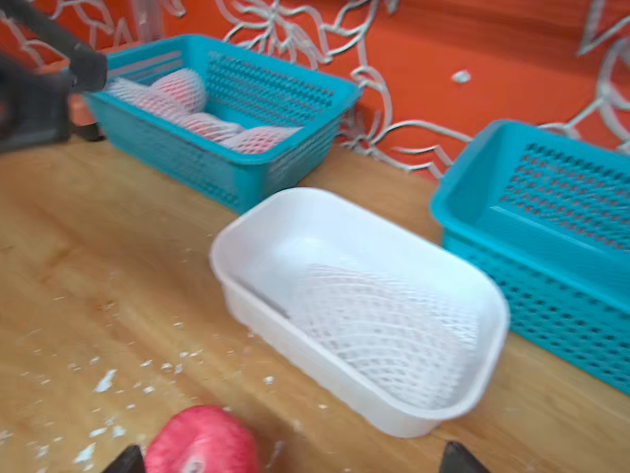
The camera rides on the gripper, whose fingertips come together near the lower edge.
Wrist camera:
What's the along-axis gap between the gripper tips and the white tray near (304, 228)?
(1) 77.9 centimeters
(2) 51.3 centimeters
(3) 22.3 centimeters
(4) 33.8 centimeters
4
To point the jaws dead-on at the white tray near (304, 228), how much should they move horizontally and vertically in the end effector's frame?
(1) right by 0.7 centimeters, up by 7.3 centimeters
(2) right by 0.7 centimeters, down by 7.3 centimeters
2
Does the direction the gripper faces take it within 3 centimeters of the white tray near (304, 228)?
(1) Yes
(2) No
2
